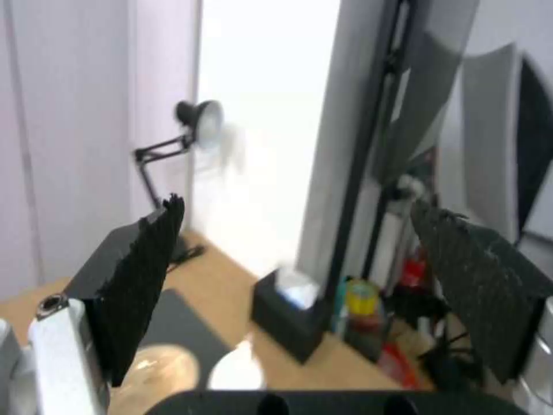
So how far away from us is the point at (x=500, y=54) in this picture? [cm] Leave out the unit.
117.9
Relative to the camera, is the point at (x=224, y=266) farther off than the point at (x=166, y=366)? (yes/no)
yes
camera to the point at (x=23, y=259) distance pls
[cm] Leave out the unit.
105.7
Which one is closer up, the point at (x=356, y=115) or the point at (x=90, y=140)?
point at (x=356, y=115)
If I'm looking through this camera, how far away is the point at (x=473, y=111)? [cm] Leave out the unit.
138.8
